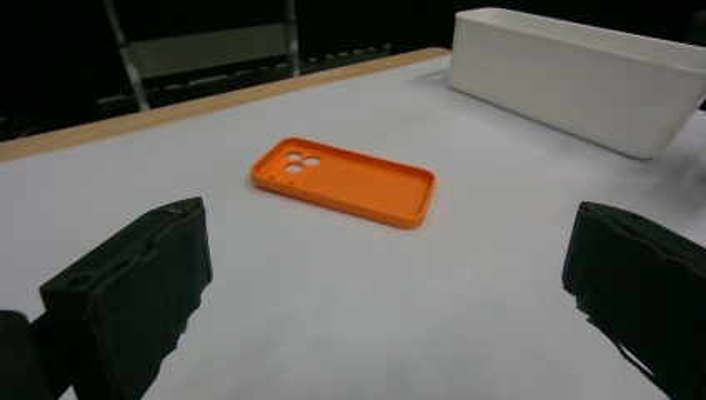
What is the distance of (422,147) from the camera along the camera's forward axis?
1.247 feet

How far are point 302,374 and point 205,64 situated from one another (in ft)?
5.934

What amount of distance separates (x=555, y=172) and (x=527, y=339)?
0.666 feet

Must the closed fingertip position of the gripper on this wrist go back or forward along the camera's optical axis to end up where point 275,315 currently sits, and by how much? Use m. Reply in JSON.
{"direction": "forward", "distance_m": 0.104}

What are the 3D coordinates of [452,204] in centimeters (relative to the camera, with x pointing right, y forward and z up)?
(8.4, 30.6, -0.3)

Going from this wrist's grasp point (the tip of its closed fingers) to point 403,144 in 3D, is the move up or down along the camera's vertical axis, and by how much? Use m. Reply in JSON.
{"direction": "up", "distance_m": 0.062}

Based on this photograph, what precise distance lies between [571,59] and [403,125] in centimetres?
18.7

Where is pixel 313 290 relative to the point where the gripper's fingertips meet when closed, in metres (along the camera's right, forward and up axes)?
(-0.035, 0.119, -0.056)

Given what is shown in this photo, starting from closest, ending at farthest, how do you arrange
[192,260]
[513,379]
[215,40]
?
1. [192,260]
2. [513,379]
3. [215,40]

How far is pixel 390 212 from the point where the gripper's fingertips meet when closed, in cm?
16.9

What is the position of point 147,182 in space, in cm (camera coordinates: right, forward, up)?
(-18.1, 31.7, 1.6)

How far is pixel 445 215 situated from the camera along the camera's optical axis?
0.294 m

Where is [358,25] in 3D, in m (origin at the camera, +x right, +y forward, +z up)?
(0.041, 2.599, 1.257)

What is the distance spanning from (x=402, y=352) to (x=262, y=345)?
0.255 feet

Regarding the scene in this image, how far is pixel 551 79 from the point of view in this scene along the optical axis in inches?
15.73

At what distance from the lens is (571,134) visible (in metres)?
0.415

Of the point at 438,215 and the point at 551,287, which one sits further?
the point at 438,215

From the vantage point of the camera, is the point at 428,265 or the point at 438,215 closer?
the point at 428,265

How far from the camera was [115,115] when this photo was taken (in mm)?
1765

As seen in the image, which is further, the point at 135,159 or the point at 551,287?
the point at 135,159

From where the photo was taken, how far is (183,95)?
1969mm

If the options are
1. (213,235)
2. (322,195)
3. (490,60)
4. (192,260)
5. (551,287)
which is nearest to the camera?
(192,260)

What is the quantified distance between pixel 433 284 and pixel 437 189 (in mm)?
108

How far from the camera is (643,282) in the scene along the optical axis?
69 mm

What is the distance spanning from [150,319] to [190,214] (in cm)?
2.2

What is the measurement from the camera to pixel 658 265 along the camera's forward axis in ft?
0.215

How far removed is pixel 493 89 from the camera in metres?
0.459
